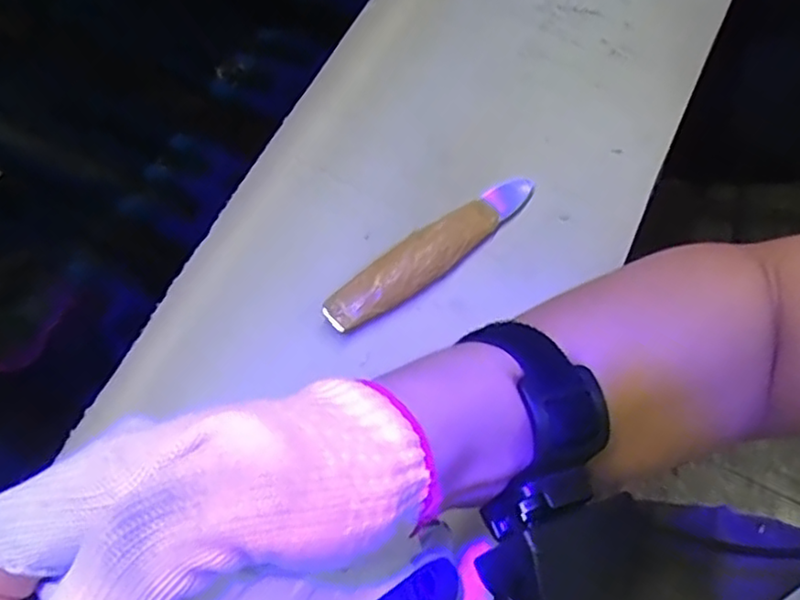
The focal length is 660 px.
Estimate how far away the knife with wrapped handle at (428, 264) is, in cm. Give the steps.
Edge pixels: (330, 323), (531, 180)
Actual size ≈ 16.1 cm
Apparent size = √((531 - 330)² + (323 - 180)²) = 247 px
Distance = focal length · actual size / apparent size = 660 · 16.1 / 247 = 43.0 cm
